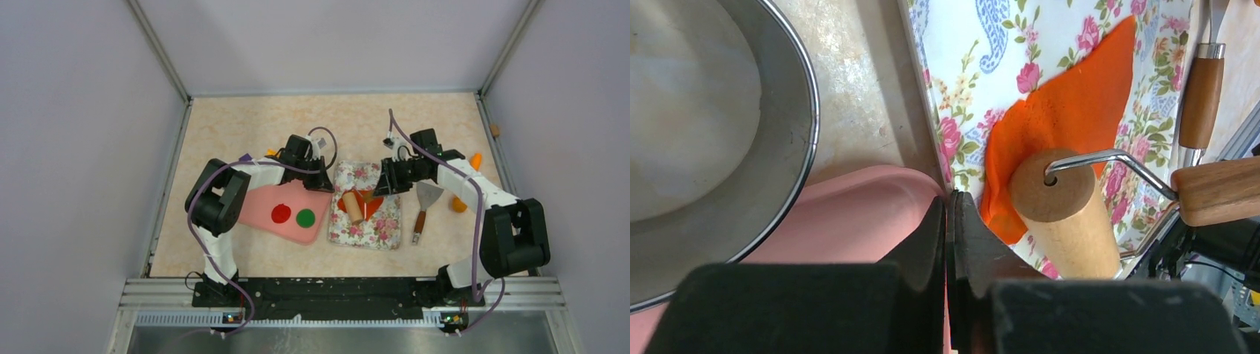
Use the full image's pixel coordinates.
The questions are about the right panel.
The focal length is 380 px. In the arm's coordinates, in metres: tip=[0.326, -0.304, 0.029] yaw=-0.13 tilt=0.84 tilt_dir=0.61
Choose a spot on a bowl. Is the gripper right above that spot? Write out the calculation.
Bowl: at (662, 118)
Going straight down, the gripper lands at: (927, 188)
Gap right in the image ≈ -0.083 m
Gap up in the image ≈ 0.045 m
Image right, in the arm's axes = (cos(yaw), sin(yaw)) = (cos(-0.13), sin(-0.13)) = (0.992, -0.130)
Image up, in the arm's axes = (-sin(yaw), cos(yaw)) = (0.130, 0.992)
Move = gap right · image right + gap up · image up = -0.083 · (0.992, -0.130) + 0.045 · (0.130, 0.992) = (-0.076, 0.055) m
Target = tip + move = (0.326, -0.304) + (-0.076, 0.055) = (0.250, -0.249) m
Length of the move = √((-0.076)² + 0.055²) = 0.094 m
Lined up (within 0.02 m)? 0.094 ≥ 0.02, so no
